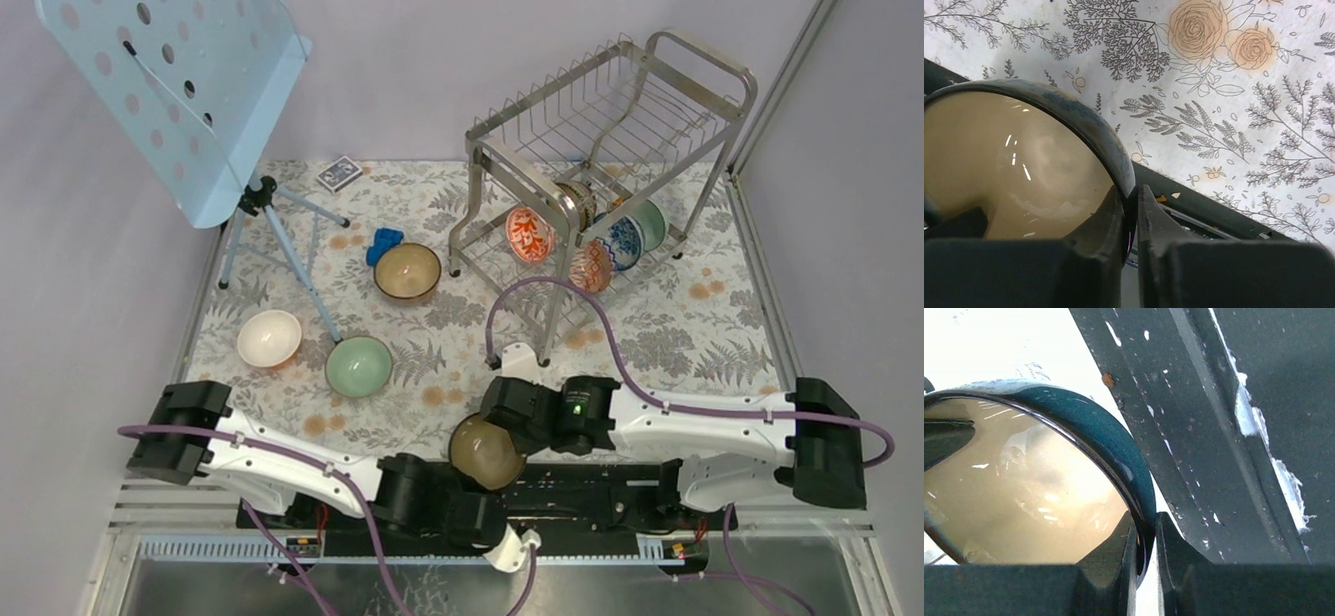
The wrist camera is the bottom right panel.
Estimate how far from the lens the bowl seen at (1023, 485) is. Roughly is fine. Spell it out.
=> Nineteen centimetres
I want to know how far point (1299, 471) is from the camera. Roughly is fine. Spell it out.
=> Sixteen centimetres
If you measured from the camera, would point (1113, 565) or point (1077, 382) be closer?
=> Point (1113, 565)
Compute the depth of point (1321, 319) in camera coordinates. Roughly is fine. Spell it out.
=> Thirteen centimetres
